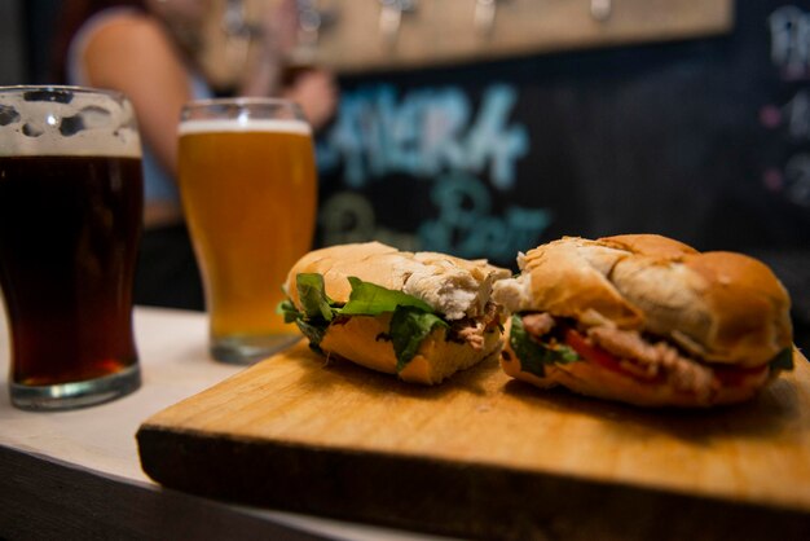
**Question:** Any idea how far the bottom half of bun at (630, 386) is from the glass of lager at (247, 215)? In centimetres, please. Round it. Return JSON.
**Answer:** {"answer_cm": 28}

**Question:** How far does the tomato slice at (736, 374) lie from the point of view of this shot? In centimetres, please. Round it. Return JSON.
**Answer:** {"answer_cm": 36}

**Question:** Which of the grilled chicken filling at (635, 353) and the sandwich with lettuce at (397, 309) is at the front, depth-wise? Return JSON.
**Answer:** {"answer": "grilled chicken filling"}

**Question:** The bottom half of bun at (630, 386) is how far from the camera? In centimetres, please. Round it. Return JSON.
**Answer:** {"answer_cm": 36}

**Question:** What's the depth of the sandwich with tomato at (646, 322) in this frame? In centimetres, please. Round it. Return JSON.
**Answer:** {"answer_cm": 36}

**Question:** Is the glass of lager at (247, 215) less than 20 cm away from where the picture was taken? Return JSON.
**Answer:** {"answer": false}

**Question:** How far off is pixel (48, 109) from whoever took this picture? In centimetres, please. Round it. Return JSON.
**Answer:** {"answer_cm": 43}

**Question:** What is the distance between the camera and pixel (294, 150)? In centimetres, please. Round it. Return JSON.
**Answer:** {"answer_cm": 55}

